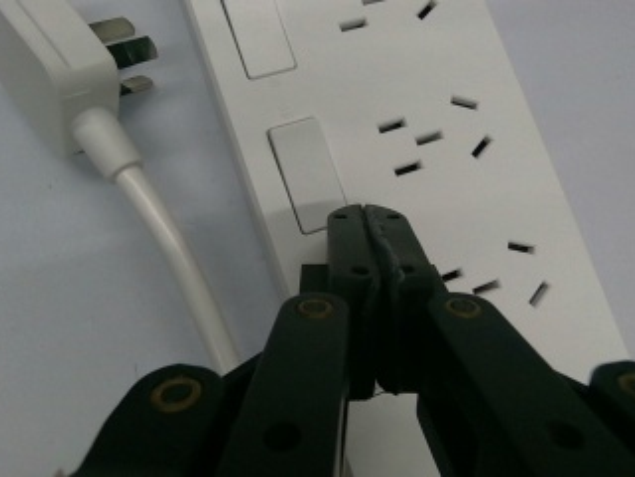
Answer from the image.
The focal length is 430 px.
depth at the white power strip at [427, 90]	12.2 cm
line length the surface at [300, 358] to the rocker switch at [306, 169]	6.3 cm
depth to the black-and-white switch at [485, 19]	not in this picture
